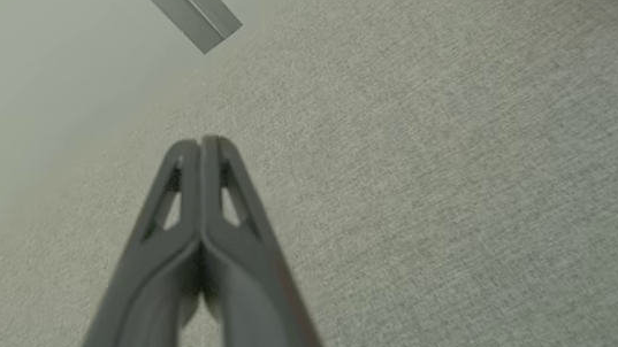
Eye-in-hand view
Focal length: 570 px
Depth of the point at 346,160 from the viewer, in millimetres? Roughly 285 millimetres.
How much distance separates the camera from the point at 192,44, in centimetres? It's 80.5 centimetres away.
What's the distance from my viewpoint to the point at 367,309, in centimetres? The camera is 23.4 centimetres from the point at 367,309.
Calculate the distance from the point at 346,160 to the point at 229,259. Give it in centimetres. ~21.0 centimetres
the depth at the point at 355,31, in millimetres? Estimated at 351 millimetres.
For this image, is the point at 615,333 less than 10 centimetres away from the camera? No
